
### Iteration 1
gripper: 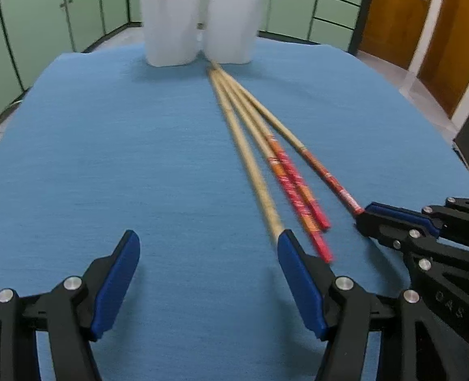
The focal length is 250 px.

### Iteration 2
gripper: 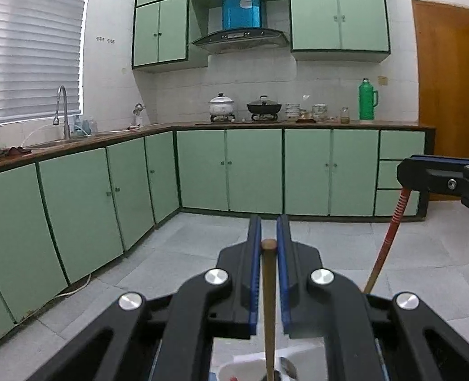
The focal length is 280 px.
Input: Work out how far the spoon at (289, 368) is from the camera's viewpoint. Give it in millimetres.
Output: 284 mm
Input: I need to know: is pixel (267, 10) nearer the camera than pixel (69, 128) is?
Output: No
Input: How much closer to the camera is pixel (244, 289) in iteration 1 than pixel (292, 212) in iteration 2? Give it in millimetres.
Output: 2073 mm
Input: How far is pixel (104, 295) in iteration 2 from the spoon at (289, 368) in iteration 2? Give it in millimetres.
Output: 1346 mm
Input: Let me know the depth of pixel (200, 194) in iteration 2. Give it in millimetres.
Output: 2430 mm
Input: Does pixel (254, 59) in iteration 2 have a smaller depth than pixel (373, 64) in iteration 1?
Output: No
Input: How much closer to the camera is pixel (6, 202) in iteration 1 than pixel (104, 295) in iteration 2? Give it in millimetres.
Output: 1187 mm
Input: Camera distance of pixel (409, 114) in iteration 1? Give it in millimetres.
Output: 291 mm
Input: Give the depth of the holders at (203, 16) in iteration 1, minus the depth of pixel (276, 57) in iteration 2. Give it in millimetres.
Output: -2131 mm
